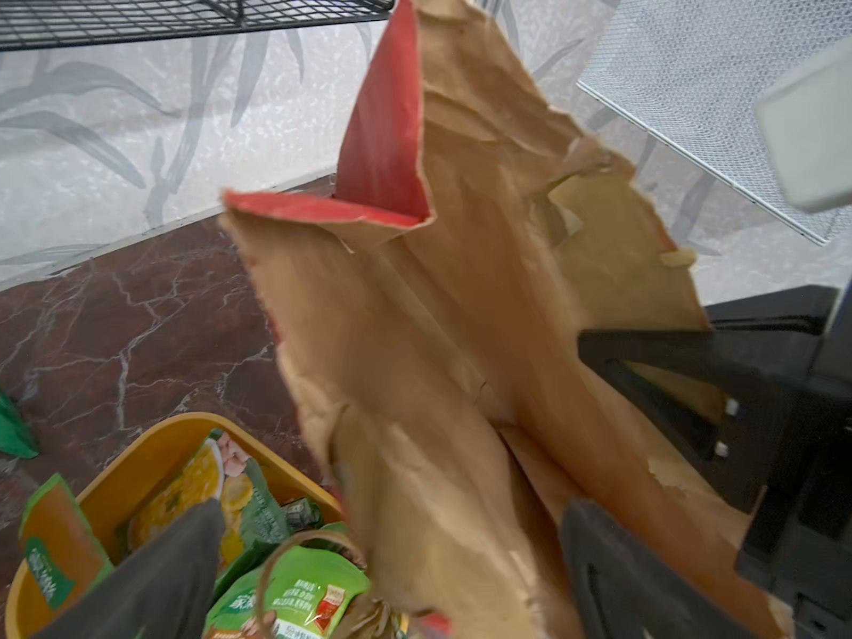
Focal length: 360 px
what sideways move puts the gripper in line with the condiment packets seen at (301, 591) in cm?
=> 5.9 left
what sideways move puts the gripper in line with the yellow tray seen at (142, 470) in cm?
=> 20.1 left
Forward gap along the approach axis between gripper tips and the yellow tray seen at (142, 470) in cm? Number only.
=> 14.5
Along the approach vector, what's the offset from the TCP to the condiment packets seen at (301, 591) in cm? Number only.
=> 7.2
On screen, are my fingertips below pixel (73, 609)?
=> no
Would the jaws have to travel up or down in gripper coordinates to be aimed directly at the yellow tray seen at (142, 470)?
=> down
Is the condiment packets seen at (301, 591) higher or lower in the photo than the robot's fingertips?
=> lower
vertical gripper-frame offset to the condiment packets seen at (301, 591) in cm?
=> 17.0 down
